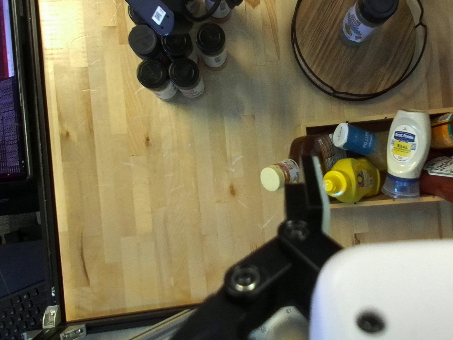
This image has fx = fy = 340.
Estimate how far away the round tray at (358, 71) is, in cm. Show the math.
Real span ≈ 25.2 cm
Edge pixels: (292, 47), (425, 47)
Span in the image = 425 - 292 = 133 px
Depth = focal length × real span / span in the image = 340 × 25.2 / 133 = 64.4 cm
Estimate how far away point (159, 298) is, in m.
0.605
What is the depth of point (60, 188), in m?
0.587
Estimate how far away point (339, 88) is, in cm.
61.4
